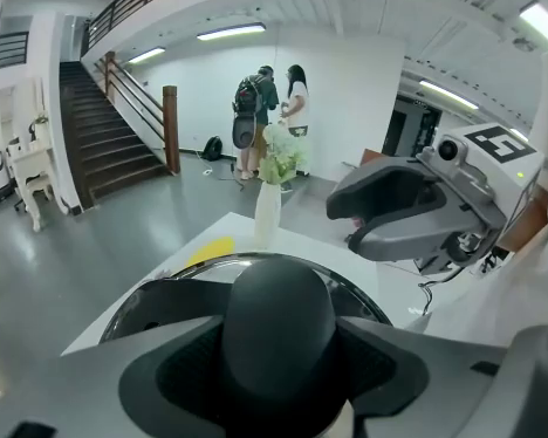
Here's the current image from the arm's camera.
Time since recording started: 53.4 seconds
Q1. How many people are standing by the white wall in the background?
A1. Two people are standing there.

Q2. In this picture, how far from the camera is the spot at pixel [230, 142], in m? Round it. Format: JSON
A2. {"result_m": 3.4}

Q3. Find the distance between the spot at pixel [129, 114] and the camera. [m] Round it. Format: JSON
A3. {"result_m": 2.5}

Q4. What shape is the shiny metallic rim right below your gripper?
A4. It is round.

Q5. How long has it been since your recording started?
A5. It has been 53.4 seconds since the recording started.

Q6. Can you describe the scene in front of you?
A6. I'm in a bright, white-walled indoor space with a grey floor, and my gripper is over a shiny round object on a white table, near a vase of pale flowers. Another gripper with a camera and a black-and-white marker is on the right. In the background, people stand near the wall, and a dark staircase with a wooden railing is on the left.

